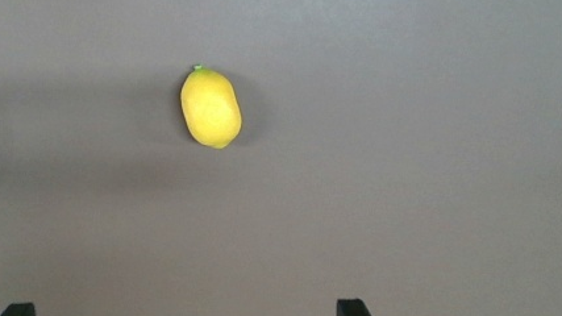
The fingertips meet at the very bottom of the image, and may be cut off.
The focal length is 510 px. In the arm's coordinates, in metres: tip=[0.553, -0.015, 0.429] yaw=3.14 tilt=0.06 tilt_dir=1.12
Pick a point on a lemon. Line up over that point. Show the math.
Lemon: pixel (208, 96)
Going straight down, the gripper lands at: (217, 116)
Gap right in the picture ≈ -0.009 m
Gap up in the picture ≈ 0.020 m
Picture right, in the arm's axes = (cos(yaw), sin(yaw)) = (cos(3.14), sin(3.14)) = (-1.000, 0.002)
Picture up, in the arm's axes = (-sin(yaw), cos(yaw)) = (-0.002, -1.000)
Move = gap right × picture right + gap up × picture up = -0.009 × (-1.000, 0.002) + 0.020 × (-0.002, -1.000) = (0.009, -0.020) m
Target = tip + move = (0.553, -0.015) + (0.009, -0.020) = (0.562, -0.035) m
Length of the move = √(0.009² + (-0.020)²) = 0.022 m
Lined up to begin with (within 0.02 m)? 0.022 ≥ 0.02, so no
